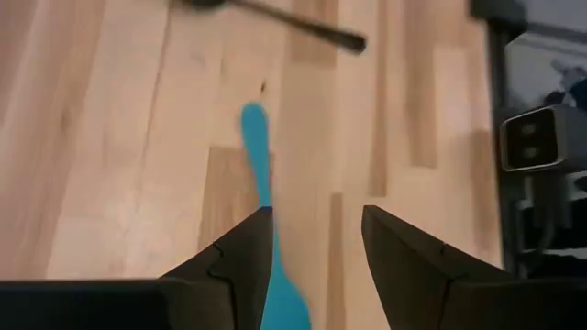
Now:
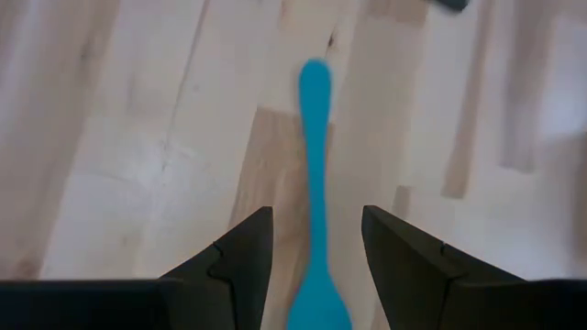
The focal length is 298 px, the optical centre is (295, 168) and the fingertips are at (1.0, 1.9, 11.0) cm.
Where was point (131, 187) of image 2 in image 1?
[111, 226]
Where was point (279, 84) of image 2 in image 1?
[225, 126]
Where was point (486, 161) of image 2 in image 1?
[399, 164]
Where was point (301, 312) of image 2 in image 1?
[268, 312]
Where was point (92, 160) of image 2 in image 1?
[77, 206]
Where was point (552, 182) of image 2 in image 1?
[454, 174]
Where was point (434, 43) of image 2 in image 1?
[344, 78]
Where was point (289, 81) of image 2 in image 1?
[232, 122]
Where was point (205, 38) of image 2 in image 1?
[162, 97]
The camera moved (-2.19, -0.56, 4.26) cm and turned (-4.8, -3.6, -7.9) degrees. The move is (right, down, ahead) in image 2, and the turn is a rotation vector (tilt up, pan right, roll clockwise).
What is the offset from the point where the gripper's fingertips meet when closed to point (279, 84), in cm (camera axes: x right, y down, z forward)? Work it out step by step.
In image 1: (225, 126)
Lens distortion: small
With the camera's turn undone = (225, 126) rotated by (4.8, 3.6, 7.9) degrees = (252, 93)
Disparity in x = 252 - 279 = -27 px
Pixels from centre = 252 - 295 = -43 px
Depth = (focal length · move right - pixels from centre · move ahead) / disparity = (298 · (-2.19) - (-43) · 4.26) / (-27) = (-652.62 - (-183.18)) / (-27) = -469.44 / (-27) = 17.4 cm
Right of the camera = (x - centre x) · depth / focal length = (279 - 295) · 17.4 / 298 = -0.9 cm
Down from the camera = (y - centre y) · depth / focal length = (84 - 168) · 17.4 / 298 = -4.9 cm
Offset = (right, down, depth) - fingertips = (-0.9, -4.9, 17.4) - (1.0, 1.9, 11.0) = (-1.9, -6.8, 6.4) cm
Would the fingertips close on that exact spot? no
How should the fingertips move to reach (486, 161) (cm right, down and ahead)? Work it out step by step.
In image 1: (399, 164)
Lens distortion: small
With the camera's turn undone = (399, 164) rotated by (4.8, 3.6, 7.9) degrees = (422, 155)
Disparity in x = 422 - 486 = -64 px
Pixels from centre = 422 - 295 = 127 px
Depth = (focal length · move right - pixels from centre · move ahead) / disparity = (298 · (-2.19) - 127 · 4.26) / (-64) = (-652.62 - 541.02) / (-64) = -1193.64 / (-64) = 18.7 cm
Right of the camera ≈ 12.2 cm
Down from the camera ≈ -0.4 cm
Offset = (right, down, depth) - fingertips = (12.2, -0.4, 18.7) - (1.0, 1.9, 11.0) = (11.2, -2.3, 7.7) cm
Would the fingertips close on that exact spot? no
